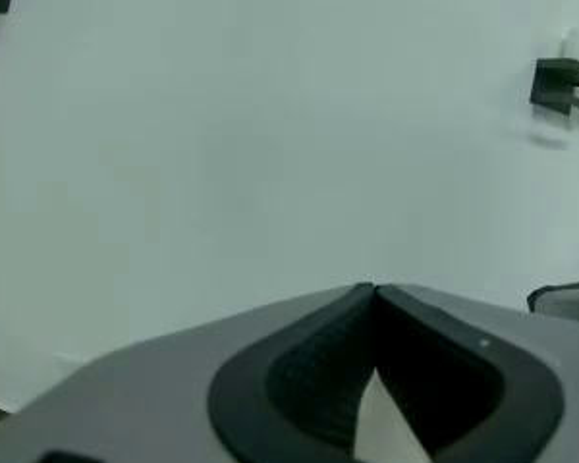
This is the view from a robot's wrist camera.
### farther from camera: the surface at (471, 0) or the surface at (541, 126)?
the surface at (541, 126)

### From the viewpoint of this shot, is the surface at (128, 238) under 400 mm away?
no

### How far from the surface at (471, 0) is the surface at (275, 282)? Report lengths in millimetres.
about 626 mm

### Estimate the distance from the camera to the surface at (323, 211). Report lengths in millimetres.
about 489 mm

### Which has the lower depth value, the surface at (220, 62) or the surface at (275, 282)?
the surface at (220, 62)

### What's the distance from my viewpoint to the surface at (576, 182)? Report lengths in millimetres.
about 546 mm

